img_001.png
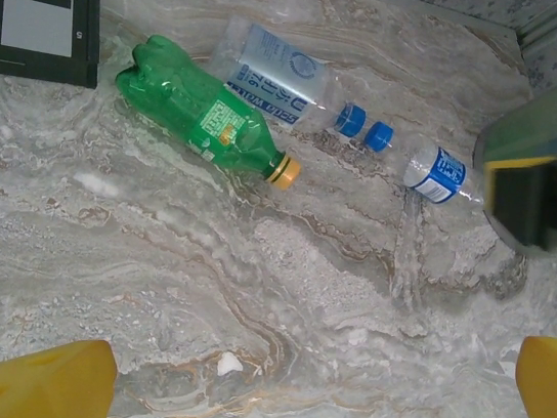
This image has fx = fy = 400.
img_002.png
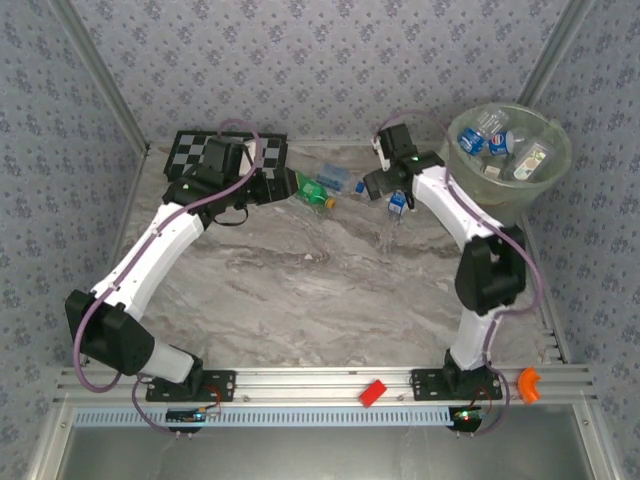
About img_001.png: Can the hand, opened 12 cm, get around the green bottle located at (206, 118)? Yes
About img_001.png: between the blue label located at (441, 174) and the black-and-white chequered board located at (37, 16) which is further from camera blue label
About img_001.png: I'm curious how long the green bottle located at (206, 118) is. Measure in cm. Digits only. 15.8
